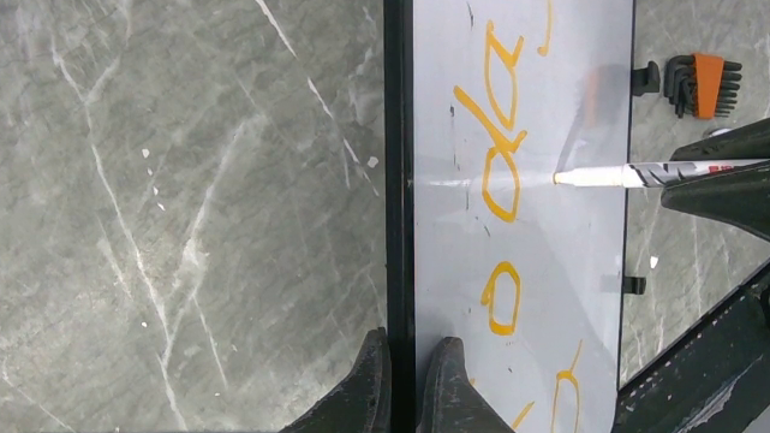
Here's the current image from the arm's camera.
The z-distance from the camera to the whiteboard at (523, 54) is 18.2 cm.
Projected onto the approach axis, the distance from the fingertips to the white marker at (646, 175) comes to 8.3 cm.
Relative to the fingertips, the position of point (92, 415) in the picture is lower.
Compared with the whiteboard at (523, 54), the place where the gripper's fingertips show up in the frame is lower.
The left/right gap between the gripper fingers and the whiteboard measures 3.4 cm right.
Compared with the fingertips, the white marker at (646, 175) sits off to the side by 8.6 cm right.
